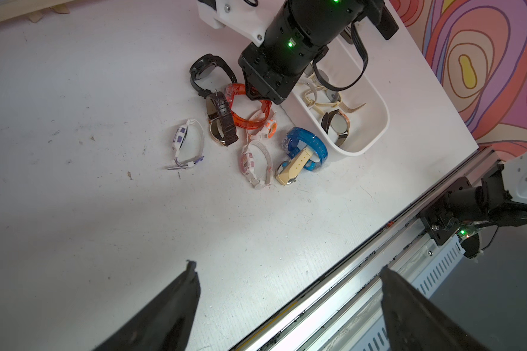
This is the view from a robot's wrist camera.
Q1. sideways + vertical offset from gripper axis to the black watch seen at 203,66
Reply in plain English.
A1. Needs 12.1 centimeters to the left and 8.1 centimeters up to point at the black watch seen at 203,66.

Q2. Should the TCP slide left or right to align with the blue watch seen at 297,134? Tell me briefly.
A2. Pretty sure it's right.

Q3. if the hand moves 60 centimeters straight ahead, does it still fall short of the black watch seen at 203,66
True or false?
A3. false

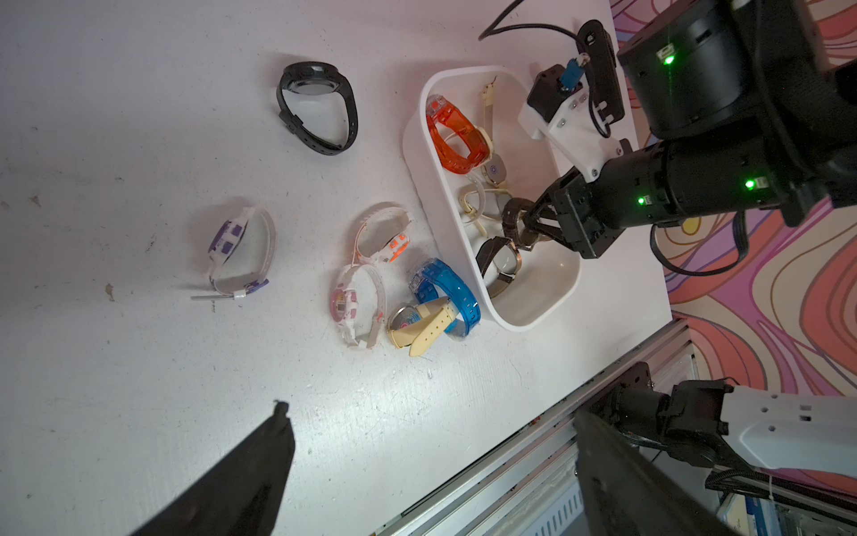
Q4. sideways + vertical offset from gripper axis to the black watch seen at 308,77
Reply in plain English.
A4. Needs 9.6 centimeters to the left and 10.5 centimeters up to point at the black watch seen at 308,77.

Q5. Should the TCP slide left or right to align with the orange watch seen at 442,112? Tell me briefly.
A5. Pretty sure it's right.

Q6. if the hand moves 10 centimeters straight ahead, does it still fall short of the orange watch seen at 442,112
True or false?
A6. true

